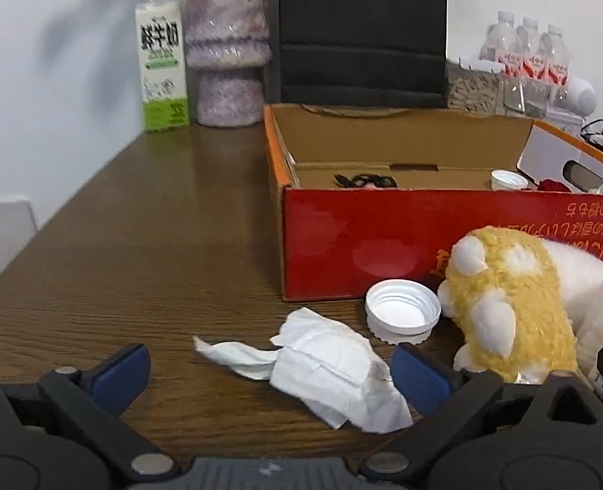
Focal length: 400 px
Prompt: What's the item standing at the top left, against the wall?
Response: It's a white and green carton with Chinese writing on it.

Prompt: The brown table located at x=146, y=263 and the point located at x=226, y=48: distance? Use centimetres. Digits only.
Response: 39.5

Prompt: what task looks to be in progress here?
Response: Picking up a crumpled tissue

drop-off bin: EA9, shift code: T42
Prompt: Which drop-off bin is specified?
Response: Bin EA9

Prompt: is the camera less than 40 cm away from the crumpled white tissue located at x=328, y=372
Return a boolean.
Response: true

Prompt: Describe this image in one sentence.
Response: A gripper is reaching over a dark wooden table holding a crumpled tissue, a white lid, a yellow and white plush toy and an open red cardboard box, with a carton and water bottles in the background.

